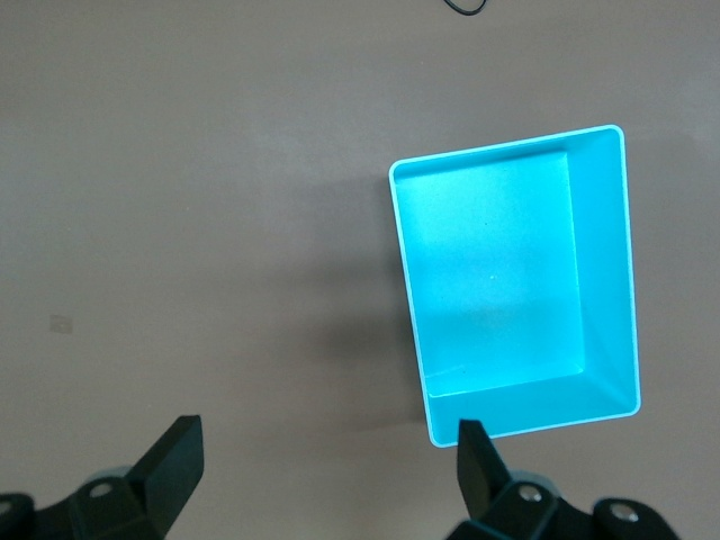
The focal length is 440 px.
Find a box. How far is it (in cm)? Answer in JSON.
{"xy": [496, 271], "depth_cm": 55.9}
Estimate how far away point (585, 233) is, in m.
0.525
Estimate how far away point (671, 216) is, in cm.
55.2
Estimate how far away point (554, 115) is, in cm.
53.1
